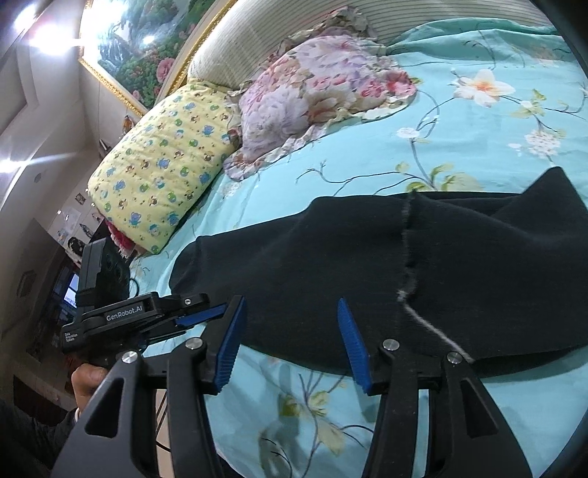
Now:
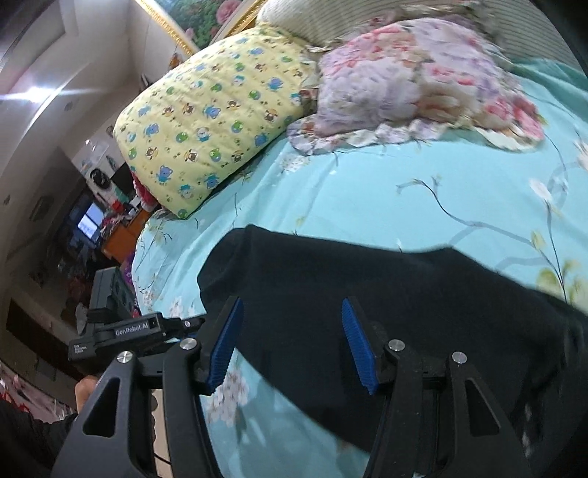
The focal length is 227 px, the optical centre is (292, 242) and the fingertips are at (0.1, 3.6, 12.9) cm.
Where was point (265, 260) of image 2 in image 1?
[211, 255]
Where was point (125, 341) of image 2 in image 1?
[118, 327]
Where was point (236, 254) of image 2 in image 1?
[193, 259]
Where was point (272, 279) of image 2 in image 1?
[216, 266]
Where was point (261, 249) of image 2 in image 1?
[207, 249]
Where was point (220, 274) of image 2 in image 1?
[183, 274]
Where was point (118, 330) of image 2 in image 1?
[109, 315]
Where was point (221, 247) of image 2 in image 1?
[182, 257]
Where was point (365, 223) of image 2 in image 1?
[275, 210]
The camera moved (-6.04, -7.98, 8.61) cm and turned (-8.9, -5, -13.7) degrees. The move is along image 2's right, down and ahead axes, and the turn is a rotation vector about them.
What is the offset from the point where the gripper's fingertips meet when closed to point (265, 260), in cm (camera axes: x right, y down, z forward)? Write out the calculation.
Match in image 1: (211, 255)
Lens distortion: small
With the camera's turn undone = (211, 255) rotated by (8.9, 5, 13.7) degrees = (235, 203)
Disparity in y = 203 − 260 = -57 px
Pixels from centre = 203 − 242 = -39 px
Depth = (focal length × move down − pixels from centre × move ahead) / disparity = (227 × (-7.98) − (-39) × 8.61) / (-57) = (-1811.46 − (-335.79)) / (-57) = -1475.67 / (-57) = 25.9 cm
Right of the camera = (x − centre x) × depth / focal length = (265 − 292) × 25.9 / 227 = -3.1 cm
Down from the camera = (y − centre y) × depth / focal length = (260 − 242) × 25.9 / 227 = 2.1 cm
Offset = (right, down, depth) − fingertips = (-3.1, 2.1, 25.9) − (0.1, 3.6, 12.9) = (-3.2, -1.5, 13.0) cm
Would the fingertips close on that exact spot? no
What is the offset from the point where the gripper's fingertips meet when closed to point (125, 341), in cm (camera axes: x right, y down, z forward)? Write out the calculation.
Match in image 1: (118, 327)
Lens distortion: too large to triangulate
Estimated depth ≈ 14.4 cm
Right of the camera ≈ -14.7 cm
Down from the camera ≈ 8.7 cm
Offset = (right, down, depth) − fingertips = (-14.7, 8.7, 14.4) − (0.1, 3.6, 12.9) = (-14.8, 5.1, 1.5) cm
Would the fingertips close on that exact spot? no
